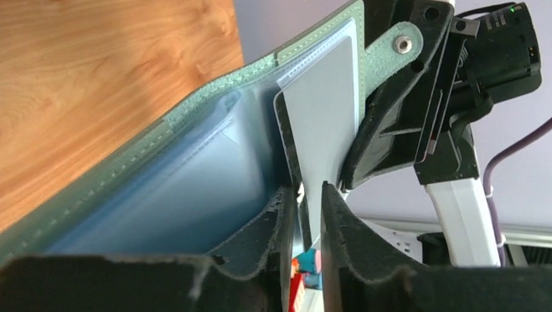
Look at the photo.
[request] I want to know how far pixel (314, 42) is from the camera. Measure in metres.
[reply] About 0.131 metres.
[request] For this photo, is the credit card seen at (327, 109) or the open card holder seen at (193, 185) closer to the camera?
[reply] The open card holder.
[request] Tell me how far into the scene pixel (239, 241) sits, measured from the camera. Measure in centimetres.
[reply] About 8.8 centimetres.
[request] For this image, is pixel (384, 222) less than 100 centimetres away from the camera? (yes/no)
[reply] Yes.
